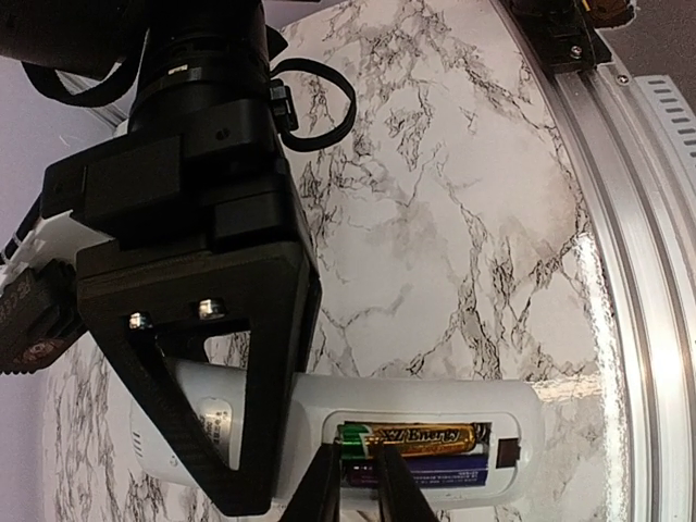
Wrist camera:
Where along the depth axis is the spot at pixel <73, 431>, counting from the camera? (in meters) 0.354 m
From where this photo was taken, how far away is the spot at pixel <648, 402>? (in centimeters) 15.5 cm
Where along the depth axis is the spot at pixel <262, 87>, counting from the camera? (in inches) 4.5 in
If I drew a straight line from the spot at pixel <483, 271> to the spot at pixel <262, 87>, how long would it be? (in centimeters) 17.3 cm
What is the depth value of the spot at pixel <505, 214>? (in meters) 0.233 m
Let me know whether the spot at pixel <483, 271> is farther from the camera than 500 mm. No
